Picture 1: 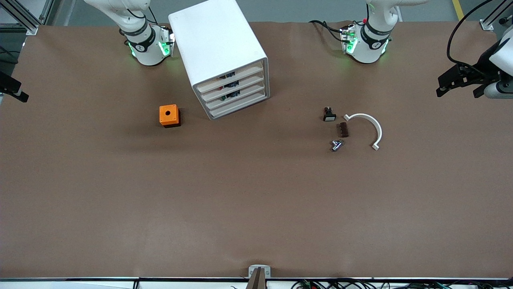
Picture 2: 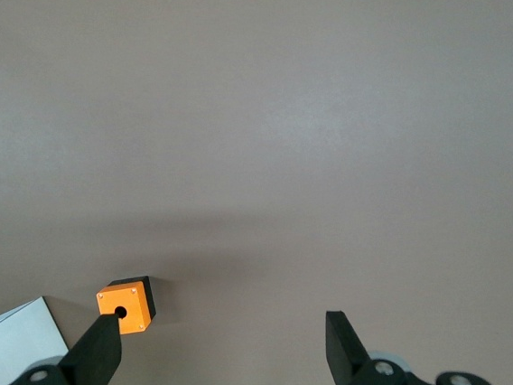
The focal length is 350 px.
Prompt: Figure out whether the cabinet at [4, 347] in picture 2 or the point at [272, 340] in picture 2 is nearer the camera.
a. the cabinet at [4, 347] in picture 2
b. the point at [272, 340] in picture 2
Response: a.

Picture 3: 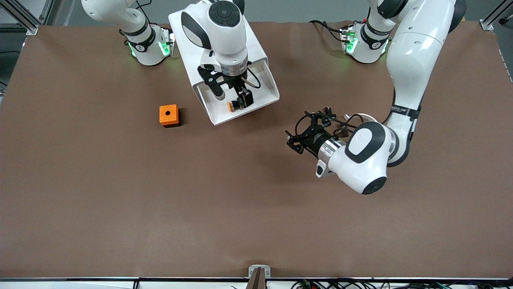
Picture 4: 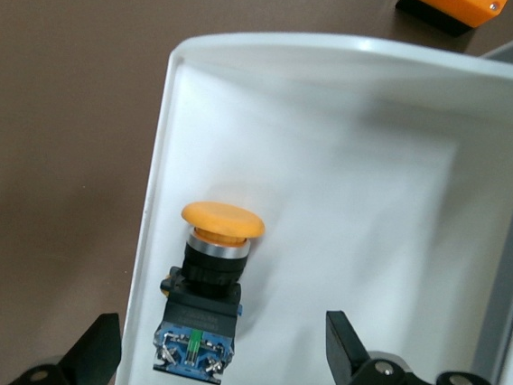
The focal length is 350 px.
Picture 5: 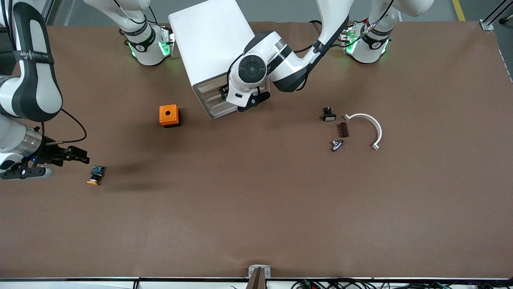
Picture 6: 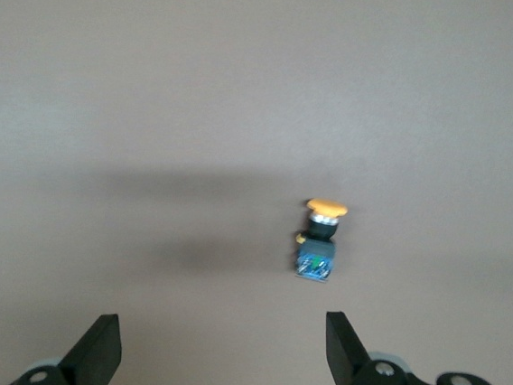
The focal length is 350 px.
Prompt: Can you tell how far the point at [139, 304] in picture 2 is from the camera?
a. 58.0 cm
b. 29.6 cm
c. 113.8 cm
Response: a.

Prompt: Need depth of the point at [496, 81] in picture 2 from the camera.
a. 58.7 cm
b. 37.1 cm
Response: a.

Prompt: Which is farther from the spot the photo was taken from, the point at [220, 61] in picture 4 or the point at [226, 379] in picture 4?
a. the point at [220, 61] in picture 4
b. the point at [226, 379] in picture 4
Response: b.

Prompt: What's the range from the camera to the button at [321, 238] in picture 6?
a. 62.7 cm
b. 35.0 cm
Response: b.

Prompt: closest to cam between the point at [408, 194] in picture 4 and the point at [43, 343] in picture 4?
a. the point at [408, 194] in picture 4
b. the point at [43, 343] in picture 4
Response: a.

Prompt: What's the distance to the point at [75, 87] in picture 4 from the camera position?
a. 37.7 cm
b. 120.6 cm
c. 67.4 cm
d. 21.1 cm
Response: a.

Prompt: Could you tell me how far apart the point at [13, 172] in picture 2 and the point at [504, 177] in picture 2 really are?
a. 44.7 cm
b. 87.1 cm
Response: b.

